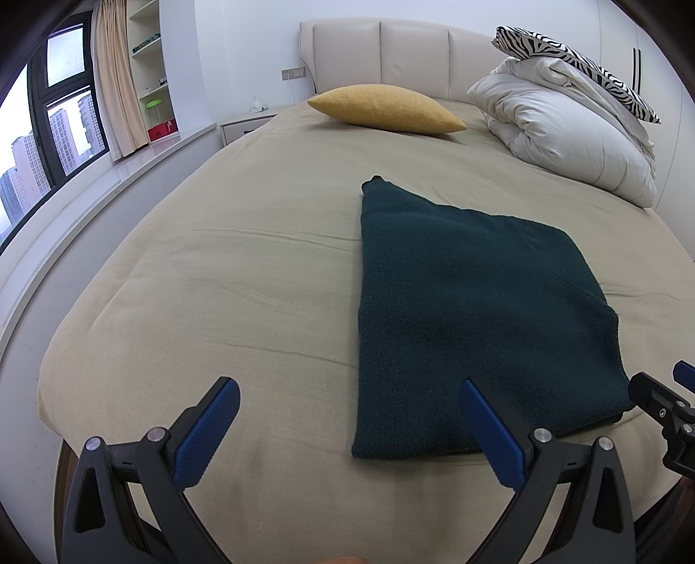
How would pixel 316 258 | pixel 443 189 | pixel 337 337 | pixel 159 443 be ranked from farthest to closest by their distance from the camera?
1. pixel 443 189
2. pixel 316 258
3. pixel 337 337
4. pixel 159 443

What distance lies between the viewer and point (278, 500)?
12.1cm

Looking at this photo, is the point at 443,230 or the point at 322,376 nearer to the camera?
the point at 322,376

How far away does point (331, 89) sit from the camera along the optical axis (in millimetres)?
1464

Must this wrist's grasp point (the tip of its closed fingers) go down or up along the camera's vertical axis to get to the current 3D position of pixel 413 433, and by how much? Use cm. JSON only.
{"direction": "down", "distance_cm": 4.5}

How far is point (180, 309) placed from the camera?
0.22 m

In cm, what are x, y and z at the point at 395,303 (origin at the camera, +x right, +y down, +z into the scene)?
(3.9, 0.3, 21.3)

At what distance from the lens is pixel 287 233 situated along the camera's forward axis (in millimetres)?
291

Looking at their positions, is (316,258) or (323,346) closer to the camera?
(323,346)

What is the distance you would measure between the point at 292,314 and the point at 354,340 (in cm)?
5.6

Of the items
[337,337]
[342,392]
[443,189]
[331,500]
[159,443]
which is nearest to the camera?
[159,443]

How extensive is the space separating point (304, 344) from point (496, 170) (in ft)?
1.70

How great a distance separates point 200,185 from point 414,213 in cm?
40.8

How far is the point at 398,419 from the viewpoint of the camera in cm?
15.0

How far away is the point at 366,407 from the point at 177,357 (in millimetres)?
157

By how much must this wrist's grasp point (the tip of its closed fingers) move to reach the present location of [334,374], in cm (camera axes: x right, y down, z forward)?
(-0.8, 1.6, 4.8)

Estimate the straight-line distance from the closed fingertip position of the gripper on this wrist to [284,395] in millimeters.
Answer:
63

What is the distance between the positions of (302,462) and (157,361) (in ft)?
0.49

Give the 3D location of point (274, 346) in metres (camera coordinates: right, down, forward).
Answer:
(-0.055, 0.035, 0.195)

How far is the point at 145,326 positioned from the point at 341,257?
210 mm

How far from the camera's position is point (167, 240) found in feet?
1.01

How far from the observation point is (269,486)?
0.13 meters

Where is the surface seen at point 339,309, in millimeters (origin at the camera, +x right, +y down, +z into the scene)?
(-6, 7, 217)

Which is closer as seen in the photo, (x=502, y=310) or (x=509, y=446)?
(x=509, y=446)

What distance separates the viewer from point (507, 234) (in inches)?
10.85

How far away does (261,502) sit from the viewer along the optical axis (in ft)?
0.39

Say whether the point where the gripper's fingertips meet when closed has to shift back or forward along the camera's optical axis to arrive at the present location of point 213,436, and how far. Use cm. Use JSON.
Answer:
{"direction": "back", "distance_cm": 4.7}
